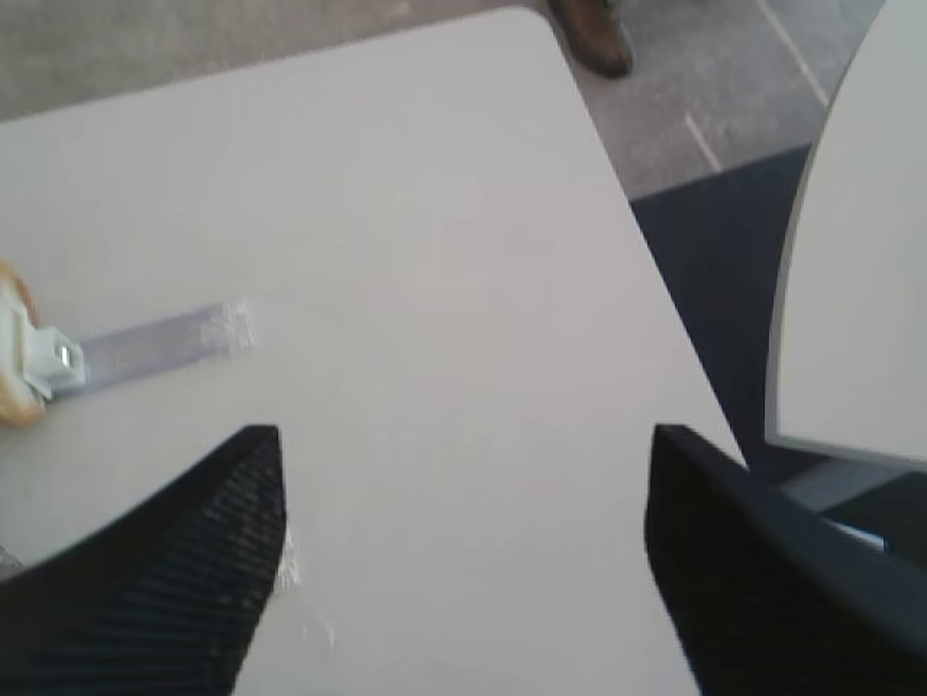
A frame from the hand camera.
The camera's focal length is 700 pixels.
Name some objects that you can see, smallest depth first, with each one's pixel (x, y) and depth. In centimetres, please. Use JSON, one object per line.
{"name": "white table", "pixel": [470, 350], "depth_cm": 46.8}
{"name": "clear tape strip", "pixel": [222, 329], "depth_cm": 46.8}
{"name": "white table", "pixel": [848, 377], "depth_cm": 52.8}
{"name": "brown shoe", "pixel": [596, 35], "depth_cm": 160.0}

